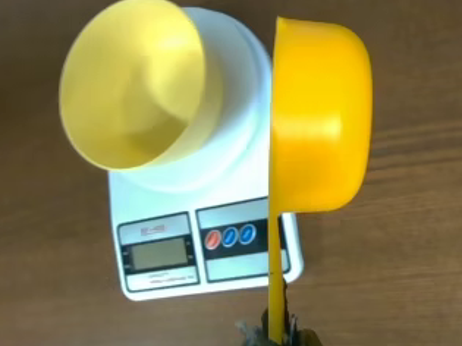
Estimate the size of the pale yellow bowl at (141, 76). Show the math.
Real size ≈ 11.5 cm
Edge pixels: (121, 1), (154, 163)
Size in the image = √((154 − 121)² + (163 − 1)²) = 165 px
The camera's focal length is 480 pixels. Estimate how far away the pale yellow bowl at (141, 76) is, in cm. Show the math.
Distance from the camera = focal length × real size ÷ size in the image = 480 × 11.5 ÷ 165 = 33.5 cm
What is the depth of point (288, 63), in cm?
13.0
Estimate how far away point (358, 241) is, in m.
0.336
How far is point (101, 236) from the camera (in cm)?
41.6
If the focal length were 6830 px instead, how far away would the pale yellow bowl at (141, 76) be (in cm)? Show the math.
Distance from the camera = focal length × real size ÷ size in the image = 6830 × 11.5 ÷ 165 = 476.0 cm
